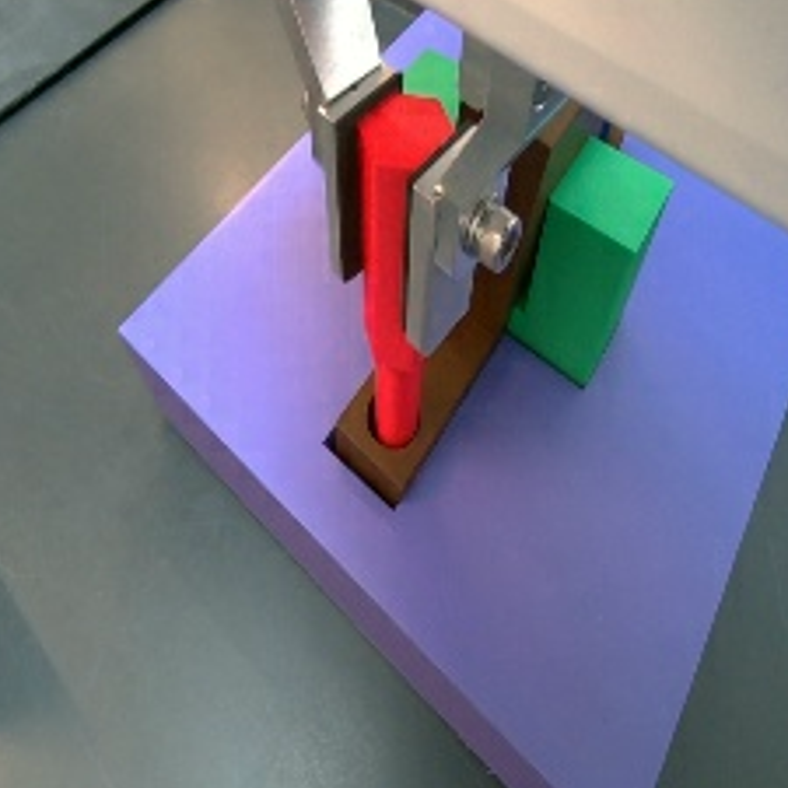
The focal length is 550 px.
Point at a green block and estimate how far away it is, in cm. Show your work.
Pixel: (600, 222)
Edge pixels: (541, 243), (632, 279)
Apparent size = sqrt((632 - 541)^2 + (279 - 243)^2) = 98 px
Actual size: about 3.0 cm
Depth = focal length * actual size / apparent size = 550 * 3.0 / 98 = 16.8 cm
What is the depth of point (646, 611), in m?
0.176
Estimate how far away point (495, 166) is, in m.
0.111
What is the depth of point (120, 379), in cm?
28.8
